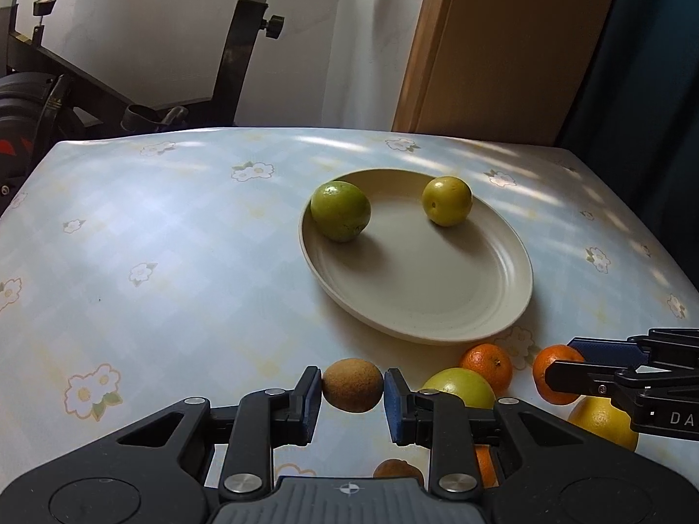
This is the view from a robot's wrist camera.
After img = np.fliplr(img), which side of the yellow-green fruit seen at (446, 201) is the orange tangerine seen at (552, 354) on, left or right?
left

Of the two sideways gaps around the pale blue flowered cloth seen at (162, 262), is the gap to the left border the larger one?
no

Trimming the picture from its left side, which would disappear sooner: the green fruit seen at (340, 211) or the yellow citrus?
the green fruit

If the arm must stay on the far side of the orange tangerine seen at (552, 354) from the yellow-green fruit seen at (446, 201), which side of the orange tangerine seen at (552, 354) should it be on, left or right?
right

